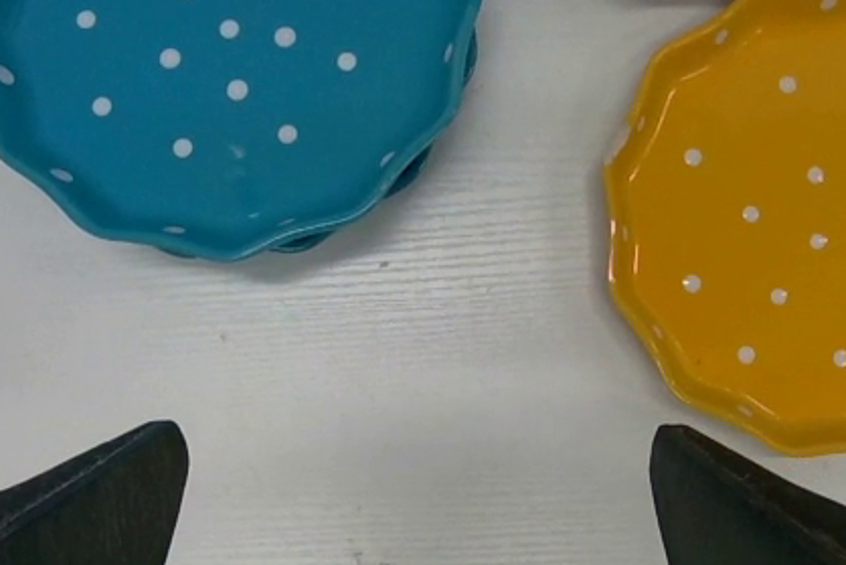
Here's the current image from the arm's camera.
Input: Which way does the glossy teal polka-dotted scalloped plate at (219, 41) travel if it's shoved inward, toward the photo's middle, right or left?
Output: right
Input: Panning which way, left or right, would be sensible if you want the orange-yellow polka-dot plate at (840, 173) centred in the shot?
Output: right
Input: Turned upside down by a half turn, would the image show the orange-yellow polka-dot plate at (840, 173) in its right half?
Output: no
